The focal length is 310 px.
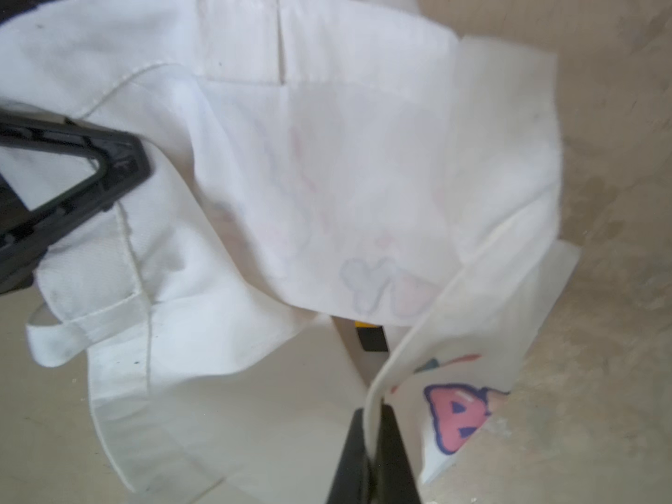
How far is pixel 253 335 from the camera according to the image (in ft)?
0.645

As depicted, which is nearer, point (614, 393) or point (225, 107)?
point (225, 107)

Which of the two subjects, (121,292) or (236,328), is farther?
(236,328)

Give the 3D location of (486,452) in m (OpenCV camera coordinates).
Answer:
(0.112, 0.139, 0.224)

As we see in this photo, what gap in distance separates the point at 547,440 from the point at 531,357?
0.178ft

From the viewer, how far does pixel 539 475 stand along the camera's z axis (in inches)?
8.35

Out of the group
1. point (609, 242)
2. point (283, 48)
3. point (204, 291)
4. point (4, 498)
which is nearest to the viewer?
point (283, 48)

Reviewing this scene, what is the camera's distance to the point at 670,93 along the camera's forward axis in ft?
0.807

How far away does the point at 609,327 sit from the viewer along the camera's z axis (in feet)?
0.721

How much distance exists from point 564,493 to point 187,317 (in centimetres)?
27.5

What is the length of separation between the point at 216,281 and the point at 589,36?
387 mm

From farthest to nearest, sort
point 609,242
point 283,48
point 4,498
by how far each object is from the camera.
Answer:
point 4,498, point 609,242, point 283,48

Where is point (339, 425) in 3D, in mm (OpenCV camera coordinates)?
(4, 110, 217)

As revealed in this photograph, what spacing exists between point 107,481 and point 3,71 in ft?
0.996

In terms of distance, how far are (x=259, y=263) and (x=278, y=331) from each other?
4.1 cm

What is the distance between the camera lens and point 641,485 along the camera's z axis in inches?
7.70

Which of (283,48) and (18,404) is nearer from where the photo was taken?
(283,48)

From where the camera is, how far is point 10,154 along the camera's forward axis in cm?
14.5

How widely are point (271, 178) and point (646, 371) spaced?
0.952 ft

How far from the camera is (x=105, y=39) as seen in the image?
14.3cm

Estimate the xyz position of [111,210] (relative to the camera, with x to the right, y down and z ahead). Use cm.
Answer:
(-10.4, -1.8, 15.8)

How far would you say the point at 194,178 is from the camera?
0.174 metres

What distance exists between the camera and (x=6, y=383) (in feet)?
1.135
